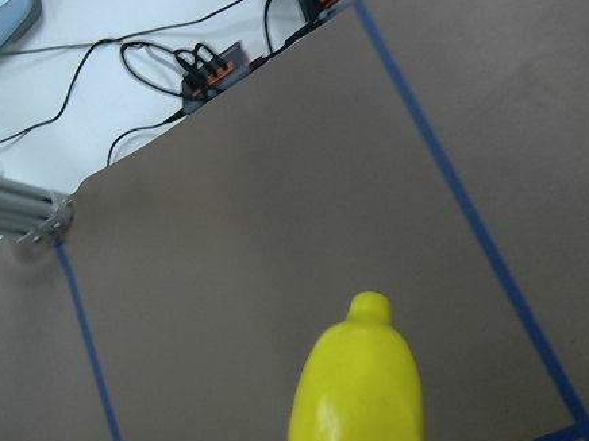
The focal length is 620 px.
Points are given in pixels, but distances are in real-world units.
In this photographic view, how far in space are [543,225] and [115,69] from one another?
598 mm

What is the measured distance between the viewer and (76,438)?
0.624m

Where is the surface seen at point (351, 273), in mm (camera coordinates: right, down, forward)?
(49, 45, 526)

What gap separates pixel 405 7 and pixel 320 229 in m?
0.208

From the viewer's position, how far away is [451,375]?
476 millimetres

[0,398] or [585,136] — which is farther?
[0,398]

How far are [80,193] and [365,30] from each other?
13.73 inches

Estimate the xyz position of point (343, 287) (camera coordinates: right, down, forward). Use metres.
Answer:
(0.042, 0.057, 0.527)

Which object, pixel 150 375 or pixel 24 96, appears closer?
pixel 150 375

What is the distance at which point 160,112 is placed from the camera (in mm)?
785

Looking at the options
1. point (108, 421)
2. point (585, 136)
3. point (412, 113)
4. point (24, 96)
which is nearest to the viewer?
point (585, 136)

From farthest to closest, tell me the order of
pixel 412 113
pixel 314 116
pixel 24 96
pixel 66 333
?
pixel 24 96 > pixel 66 333 > pixel 314 116 > pixel 412 113

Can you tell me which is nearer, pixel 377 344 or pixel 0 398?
pixel 377 344

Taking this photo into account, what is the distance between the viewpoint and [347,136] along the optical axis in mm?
550

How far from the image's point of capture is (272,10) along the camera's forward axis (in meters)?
0.731

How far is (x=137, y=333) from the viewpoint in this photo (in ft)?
2.014

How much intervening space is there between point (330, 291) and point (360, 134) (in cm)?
14.0

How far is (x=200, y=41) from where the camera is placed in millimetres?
776

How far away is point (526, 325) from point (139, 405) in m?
0.363

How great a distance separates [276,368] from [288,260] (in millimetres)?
95

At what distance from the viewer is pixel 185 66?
0.730 m

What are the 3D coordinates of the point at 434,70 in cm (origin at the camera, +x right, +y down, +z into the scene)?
(11.7, -12.6, 52.6)

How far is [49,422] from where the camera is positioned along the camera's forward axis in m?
0.642
